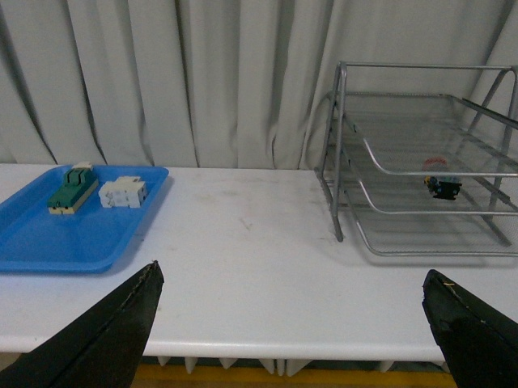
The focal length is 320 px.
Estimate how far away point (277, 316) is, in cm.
40.0
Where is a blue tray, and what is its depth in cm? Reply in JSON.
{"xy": [32, 242], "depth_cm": 51.6}
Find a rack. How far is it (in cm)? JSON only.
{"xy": [337, 153], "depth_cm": 54.5}
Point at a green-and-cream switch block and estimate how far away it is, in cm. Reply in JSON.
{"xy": [71, 187], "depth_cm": 61.1}
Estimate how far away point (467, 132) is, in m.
0.67
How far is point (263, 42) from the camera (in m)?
0.58
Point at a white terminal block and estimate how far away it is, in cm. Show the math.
Position in the image: (123, 191)
Edge pixels: (99, 191), (146, 191)
Span in pixels = 146 - 99 = 47 px
True span: about 8.4 cm
Distance from the camera = focal length * true span / span in pixels = 320 * 8.4 / 47 = 57.2 cm
